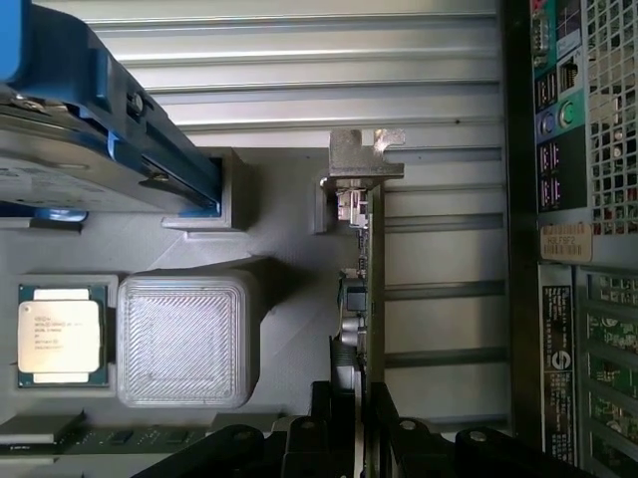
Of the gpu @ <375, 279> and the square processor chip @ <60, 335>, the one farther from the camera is the square processor chip.
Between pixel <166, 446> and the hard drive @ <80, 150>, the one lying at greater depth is pixel <166, 446>.
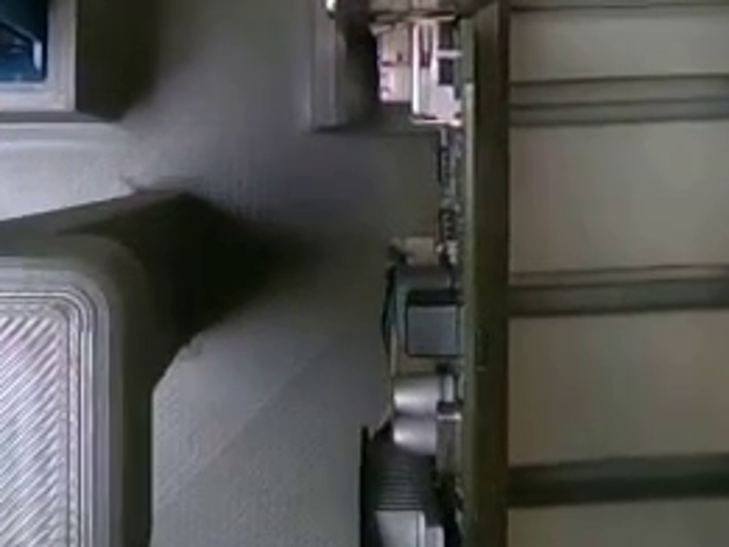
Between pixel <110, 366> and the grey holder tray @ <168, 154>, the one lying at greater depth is the grey holder tray @ <168, 154>.
